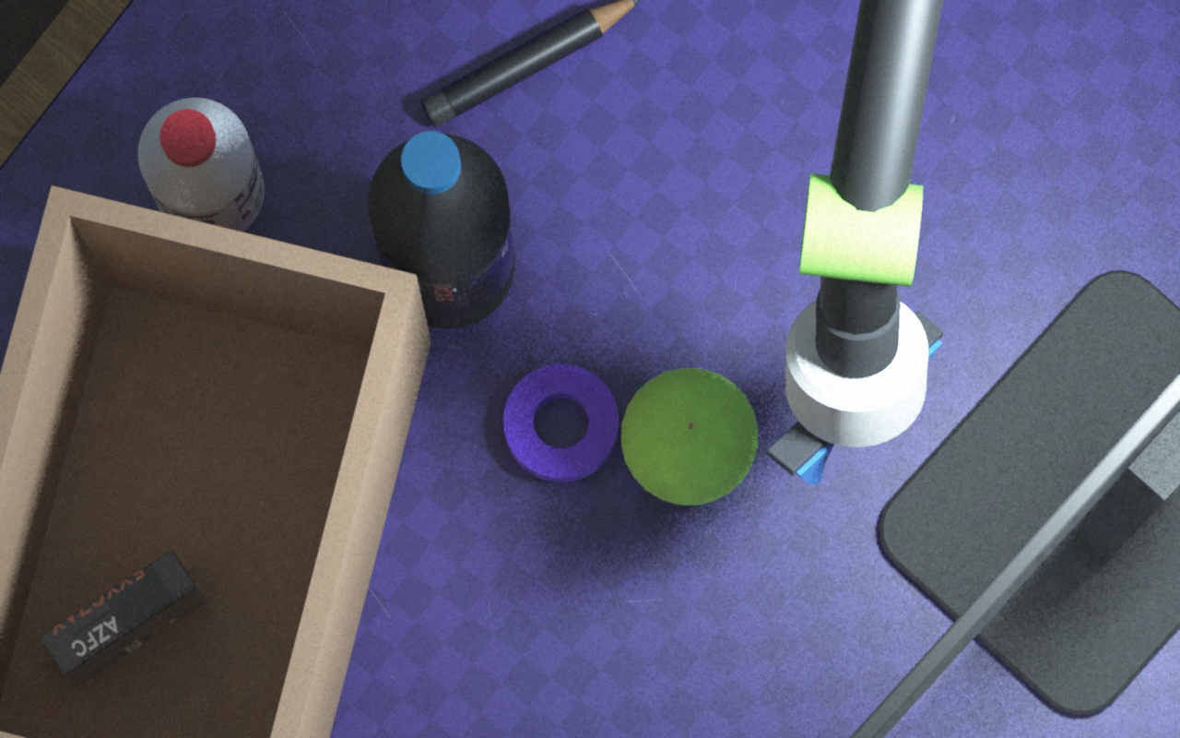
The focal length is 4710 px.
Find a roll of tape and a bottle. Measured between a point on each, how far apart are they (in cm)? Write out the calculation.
Roll of tape: pixel (560, 387), depth ≈ 268.7 cm
Bottle: pixel (445, 225), depth ≈ 249.2 cm
Gap in the image plane ≈ 10.5 cm
Depth gap = 268.7 - 249.2 = 19.5 cm
Total distance = sqrt(gap in the image plane^2 + depth gap^2) = sqrt(10.5^2 + 19.5^2) = 22.1 cm
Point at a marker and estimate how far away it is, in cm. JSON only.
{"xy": [522, 62], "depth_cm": 271.7}
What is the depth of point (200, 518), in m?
2.692
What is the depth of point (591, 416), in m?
2.684
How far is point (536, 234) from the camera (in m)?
2.720
